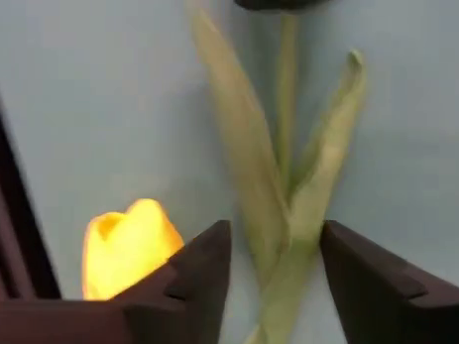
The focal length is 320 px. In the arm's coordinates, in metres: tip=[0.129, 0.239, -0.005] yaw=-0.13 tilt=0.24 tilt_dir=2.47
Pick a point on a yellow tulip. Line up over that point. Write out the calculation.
Yellow tulip: at (133, 241)
Going straight down, the gripper lands at: (280, 237)
Error right in the picture ≈ -0.046 m
Error up in the picture ≈ 0.001 m
Picture right, in the arm's axes = (cos(yaw), sin(yaw)) = (cos(-0.13), sin(-0.13)) = (0.992, -0.130)
Picture up, in the arm's axes = (-sin(yaw), cos(yaw)) = (0.130, 0.992)
Move = error right · picture right + error up · picture up = -0.046 · (0.992, -0.130) + 0.001 · (0.130, 0.992) = (-0.046, 0.007) m
Goal = tip + move = (0.129, 0.239) + (-0.046, 0.007) = (0.083, 0.246) m
Length of the move = √((-0.046)² + 0.007²) = 0.047 m
Lined up to begin with (within 0.02 m)? 0.047 ≥ 0.02, so no
